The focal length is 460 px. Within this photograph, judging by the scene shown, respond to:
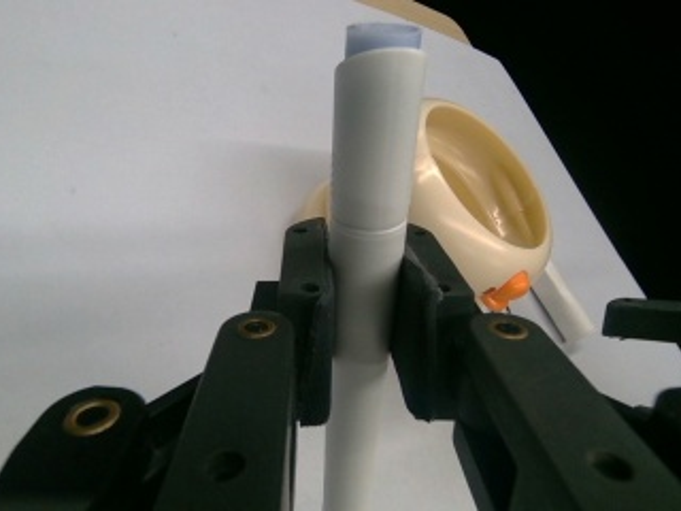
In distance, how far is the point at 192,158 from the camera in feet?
0.80

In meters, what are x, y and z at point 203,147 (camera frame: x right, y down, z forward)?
(-0.076, -0.059, 0.251)

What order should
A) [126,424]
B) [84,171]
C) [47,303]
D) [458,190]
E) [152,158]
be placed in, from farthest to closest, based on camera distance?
[458,190], [152,158], [84,171], [47,303], [126,424]

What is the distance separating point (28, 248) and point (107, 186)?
4.6cm

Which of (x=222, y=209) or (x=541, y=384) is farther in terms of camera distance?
(x=222, y=209)

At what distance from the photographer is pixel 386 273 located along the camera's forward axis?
0.10 metres

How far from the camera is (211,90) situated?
0.28 meters

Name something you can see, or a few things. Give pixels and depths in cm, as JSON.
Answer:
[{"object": "short white stick", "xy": [560, 305], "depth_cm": 36.8}, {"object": "marker", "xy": [373, 182], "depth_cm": 8.8}, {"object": "holder", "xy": [484, 201], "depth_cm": 26.1}]

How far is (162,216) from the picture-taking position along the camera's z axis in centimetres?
21.6

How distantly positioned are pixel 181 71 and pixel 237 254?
0.12 metres

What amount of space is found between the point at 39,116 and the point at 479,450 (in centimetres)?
22.5

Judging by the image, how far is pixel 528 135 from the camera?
55.6 cm

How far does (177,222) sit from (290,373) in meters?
0.17

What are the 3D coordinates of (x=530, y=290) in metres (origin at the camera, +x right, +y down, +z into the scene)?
(0.156, 0.029, 0.385)

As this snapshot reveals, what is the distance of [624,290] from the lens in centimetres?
50.1

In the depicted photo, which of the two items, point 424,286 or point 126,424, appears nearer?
point 126,424

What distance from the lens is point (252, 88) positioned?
29.9 cm

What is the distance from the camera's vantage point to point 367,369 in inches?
4.11
